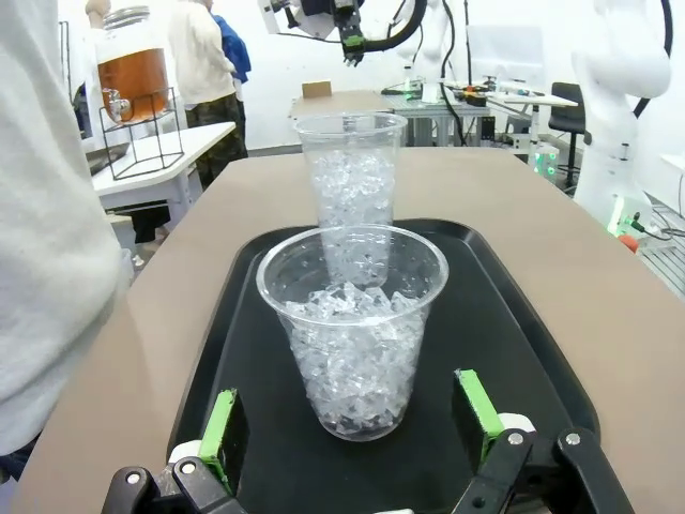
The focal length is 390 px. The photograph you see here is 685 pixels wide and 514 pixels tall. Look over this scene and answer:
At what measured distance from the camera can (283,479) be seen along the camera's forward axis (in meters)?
0.200

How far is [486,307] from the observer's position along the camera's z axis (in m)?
0.322

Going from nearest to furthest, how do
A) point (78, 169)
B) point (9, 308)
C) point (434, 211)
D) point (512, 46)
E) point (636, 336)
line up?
point (9, 308), point (636, 336), point (78, 169), point (434, 211), point (512, 46)

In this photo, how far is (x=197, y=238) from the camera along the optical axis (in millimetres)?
478

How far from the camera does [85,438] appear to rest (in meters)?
0.218

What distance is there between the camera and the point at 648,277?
0.337m

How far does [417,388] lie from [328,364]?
104 mm

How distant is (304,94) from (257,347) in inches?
105.45

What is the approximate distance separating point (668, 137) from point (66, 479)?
3.237 meters

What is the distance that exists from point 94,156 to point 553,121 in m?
2.983

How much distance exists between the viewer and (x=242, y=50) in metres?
2.146

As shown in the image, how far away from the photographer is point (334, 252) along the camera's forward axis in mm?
225

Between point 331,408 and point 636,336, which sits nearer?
point 331,408

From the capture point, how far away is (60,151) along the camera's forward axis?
30.8cm

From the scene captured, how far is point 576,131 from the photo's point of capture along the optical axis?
2.486 m

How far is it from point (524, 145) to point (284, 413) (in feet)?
8.348

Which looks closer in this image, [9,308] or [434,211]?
[9,308]

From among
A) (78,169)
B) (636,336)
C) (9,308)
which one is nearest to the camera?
(9,308)

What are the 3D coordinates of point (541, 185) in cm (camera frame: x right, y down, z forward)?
(32.3, -12.8, 57.2)

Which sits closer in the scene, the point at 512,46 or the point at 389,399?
the point at 389,399

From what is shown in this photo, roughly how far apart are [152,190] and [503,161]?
0.752 metres

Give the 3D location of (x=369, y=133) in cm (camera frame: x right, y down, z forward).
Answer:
(1.8, -9.2, 26.3)

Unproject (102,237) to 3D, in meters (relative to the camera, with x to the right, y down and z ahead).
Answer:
(-0.271, -0.030, 0.377)
